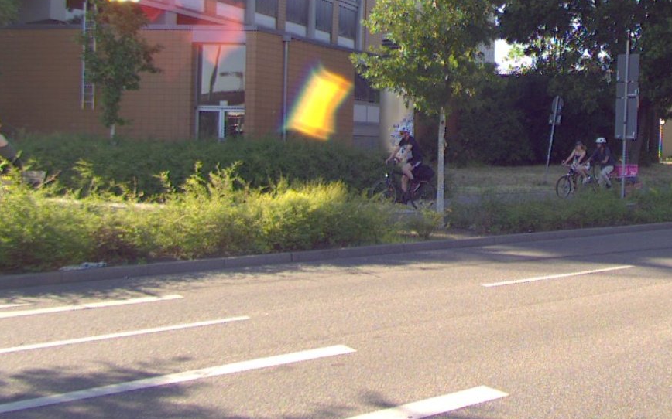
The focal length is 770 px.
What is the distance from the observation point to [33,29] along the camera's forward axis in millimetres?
29545

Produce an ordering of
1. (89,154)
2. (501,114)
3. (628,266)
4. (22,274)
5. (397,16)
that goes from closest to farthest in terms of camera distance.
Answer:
(22,274), (628,266), (397,16), (89,154), (501,114)

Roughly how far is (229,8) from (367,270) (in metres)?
36.5

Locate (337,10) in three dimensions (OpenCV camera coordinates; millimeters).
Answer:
(225, -13720, 54514)

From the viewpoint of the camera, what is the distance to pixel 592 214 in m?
15.3

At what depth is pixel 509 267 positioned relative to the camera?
10.2m

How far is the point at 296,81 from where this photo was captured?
2802 centimetres

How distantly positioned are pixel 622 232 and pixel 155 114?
1798 cm

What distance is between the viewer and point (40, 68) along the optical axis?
29.5m

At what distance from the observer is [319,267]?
33.5 feet

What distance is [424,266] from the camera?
33.7 ft

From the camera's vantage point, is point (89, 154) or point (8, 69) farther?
point (8, 69)

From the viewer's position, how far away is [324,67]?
96.5 feet

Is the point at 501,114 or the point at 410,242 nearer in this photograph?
the point at 410,242

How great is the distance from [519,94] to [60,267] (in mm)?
36468

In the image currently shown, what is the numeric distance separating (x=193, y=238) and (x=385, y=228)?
3.30 m

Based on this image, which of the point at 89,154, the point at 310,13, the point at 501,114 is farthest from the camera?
the point at 310,13

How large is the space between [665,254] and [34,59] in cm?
2500

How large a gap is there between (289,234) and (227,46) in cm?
1866

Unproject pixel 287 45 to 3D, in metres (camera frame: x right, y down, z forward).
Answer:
(-1.66, -5.59, 27.35)

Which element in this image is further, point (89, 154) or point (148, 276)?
point (89, 154)

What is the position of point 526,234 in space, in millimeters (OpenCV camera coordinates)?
(3487, 447, 13727)

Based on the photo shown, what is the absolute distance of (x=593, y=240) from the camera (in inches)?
520
